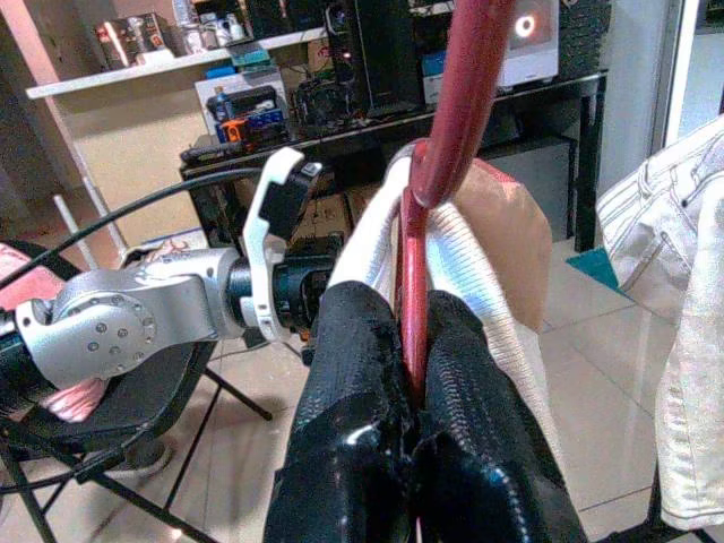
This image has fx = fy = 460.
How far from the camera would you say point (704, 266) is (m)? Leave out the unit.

0.417

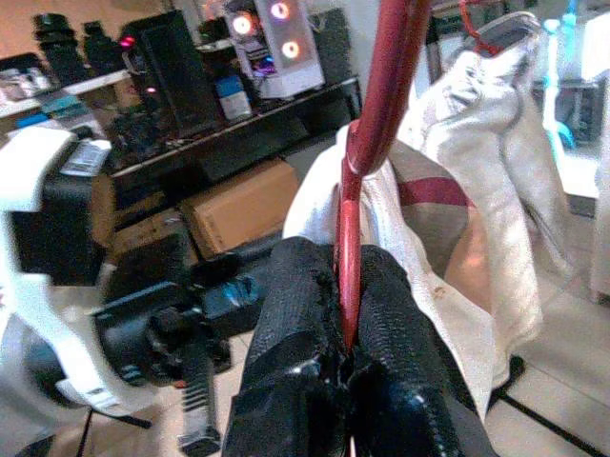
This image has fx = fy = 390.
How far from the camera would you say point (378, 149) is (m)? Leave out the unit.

0.066

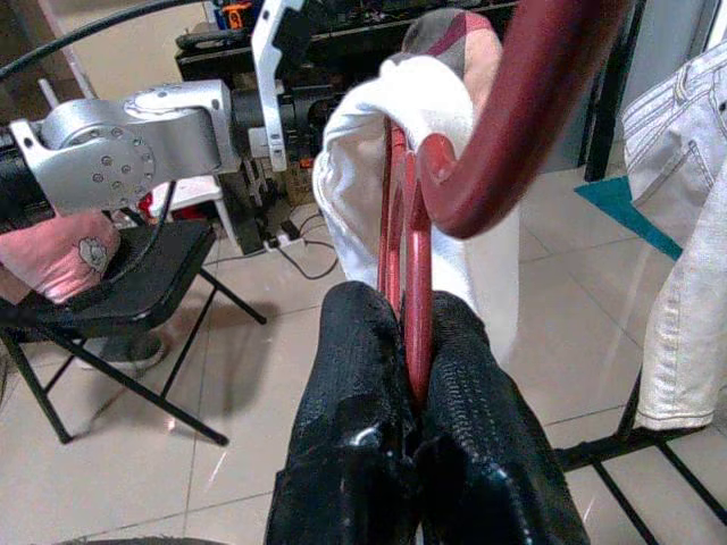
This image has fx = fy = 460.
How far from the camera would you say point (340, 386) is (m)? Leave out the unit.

0.061

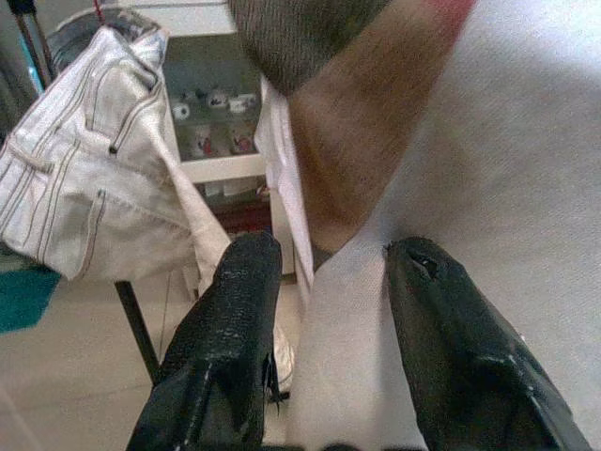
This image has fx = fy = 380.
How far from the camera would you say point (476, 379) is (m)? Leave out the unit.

0.060

